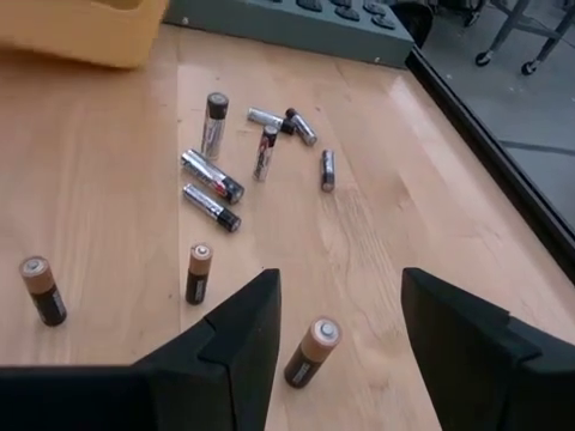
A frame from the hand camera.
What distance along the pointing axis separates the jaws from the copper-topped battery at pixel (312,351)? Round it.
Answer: approximately 0.04 m
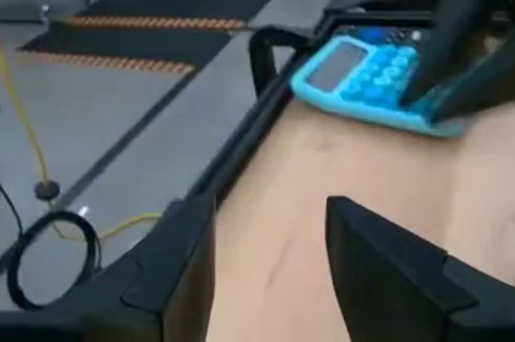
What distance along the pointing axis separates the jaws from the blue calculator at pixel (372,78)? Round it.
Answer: approximately 0.32 m
